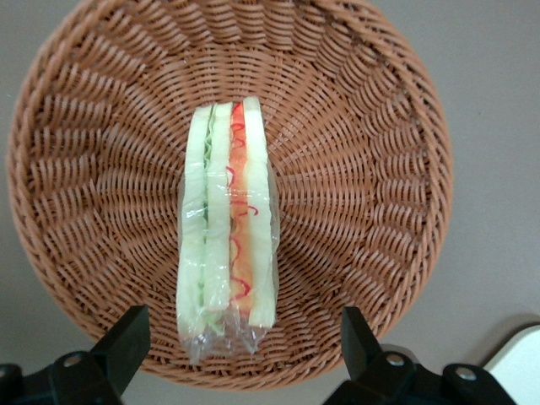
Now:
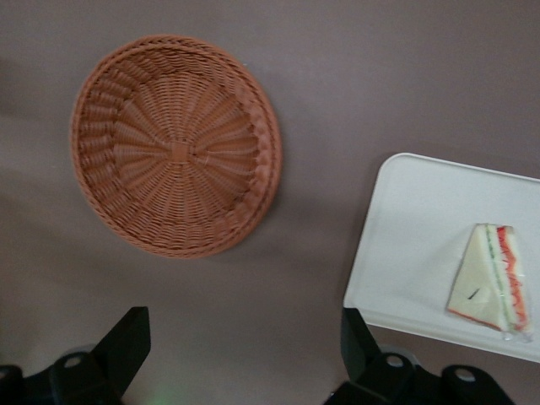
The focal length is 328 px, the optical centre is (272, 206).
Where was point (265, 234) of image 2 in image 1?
hidden
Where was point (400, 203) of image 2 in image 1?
[514, 388]
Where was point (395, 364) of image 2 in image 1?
on the gripper
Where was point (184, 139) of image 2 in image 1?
hidden
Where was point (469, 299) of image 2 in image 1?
out of view
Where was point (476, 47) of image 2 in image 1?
out of view
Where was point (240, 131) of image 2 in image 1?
[351, 201]
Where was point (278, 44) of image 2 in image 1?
[469, 91]
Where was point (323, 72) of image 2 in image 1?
[510, 167]
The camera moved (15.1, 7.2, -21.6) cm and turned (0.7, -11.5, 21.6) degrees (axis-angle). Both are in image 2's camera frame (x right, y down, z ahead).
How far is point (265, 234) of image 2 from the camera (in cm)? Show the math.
Match in image 1: hidden, so can't triangulate
Depth: about 50.2 cm
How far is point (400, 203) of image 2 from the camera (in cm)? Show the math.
Match in image 1: (514, 388)
Lens distortion: small
Without the rotation = (514, 388) rotated by (-0.7, 11.5, -21.6) degrees = (705, 295)
Shift in x = 705 - 400 = 305 px
Pixels from centre = 705 - 272 = 433 px
Depth = (focal length * move right - pixels from centre * move ahead) / shift = (328 * 15.1 - 433 * (-21.6)) / 305 = (4952.8 - (-9352.8)) / 305 = 14305.6 / 305 = 46.9 cm
